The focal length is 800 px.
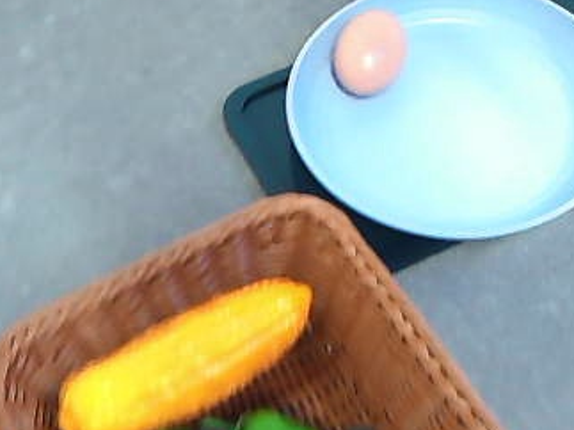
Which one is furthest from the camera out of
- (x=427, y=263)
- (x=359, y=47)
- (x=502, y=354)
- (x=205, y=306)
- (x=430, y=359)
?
(x=359, y=47)

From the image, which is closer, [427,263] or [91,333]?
[91,333]

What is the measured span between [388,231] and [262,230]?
0.10 metres

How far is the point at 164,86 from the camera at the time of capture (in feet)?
1.83

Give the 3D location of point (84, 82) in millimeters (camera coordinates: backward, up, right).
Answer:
(-565, 91, -140)

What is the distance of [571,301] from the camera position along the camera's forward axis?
451 mm

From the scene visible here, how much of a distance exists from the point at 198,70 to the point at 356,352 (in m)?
0.25

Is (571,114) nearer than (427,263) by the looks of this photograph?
No

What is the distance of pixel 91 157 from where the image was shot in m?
0.53

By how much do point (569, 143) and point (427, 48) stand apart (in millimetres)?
117

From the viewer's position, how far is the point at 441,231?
0.45 metres

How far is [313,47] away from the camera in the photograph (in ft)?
1.73

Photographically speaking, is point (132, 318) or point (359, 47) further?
point (359, 47)

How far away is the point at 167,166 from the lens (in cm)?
52.1

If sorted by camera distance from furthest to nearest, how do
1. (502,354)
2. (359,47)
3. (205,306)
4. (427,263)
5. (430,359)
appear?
(359,47)
(427,263)
(502,354)
(205,306)
(430,359)

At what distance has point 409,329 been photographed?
0.38 metres

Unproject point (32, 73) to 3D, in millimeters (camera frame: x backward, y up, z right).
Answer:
(-573, 98, -177)

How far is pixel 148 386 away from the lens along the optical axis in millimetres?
375

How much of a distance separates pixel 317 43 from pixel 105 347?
0.792 feet

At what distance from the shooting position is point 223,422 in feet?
1.35

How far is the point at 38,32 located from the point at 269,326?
12.62 inches

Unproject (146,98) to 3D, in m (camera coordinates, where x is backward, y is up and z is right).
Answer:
(-0.554, 0.079, -0.095)

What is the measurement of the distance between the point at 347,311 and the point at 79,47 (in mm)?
300
